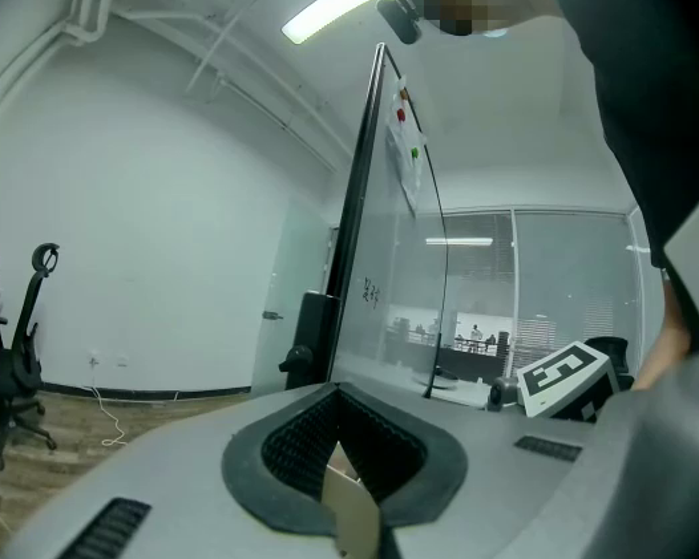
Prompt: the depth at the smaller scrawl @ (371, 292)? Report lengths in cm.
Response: I'd estimate 24.6 centimeters.

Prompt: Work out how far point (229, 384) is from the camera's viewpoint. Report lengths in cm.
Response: The camera is 182.3 centimeters from point (229, 384).

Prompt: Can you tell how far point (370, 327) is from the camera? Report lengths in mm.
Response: Looks like 251 millimeters.

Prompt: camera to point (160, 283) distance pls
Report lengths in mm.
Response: 1325 millimeters from the camera.

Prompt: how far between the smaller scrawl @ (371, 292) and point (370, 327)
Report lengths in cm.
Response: Close to 4.5 centimeters.

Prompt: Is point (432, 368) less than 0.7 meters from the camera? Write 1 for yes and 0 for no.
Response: 0

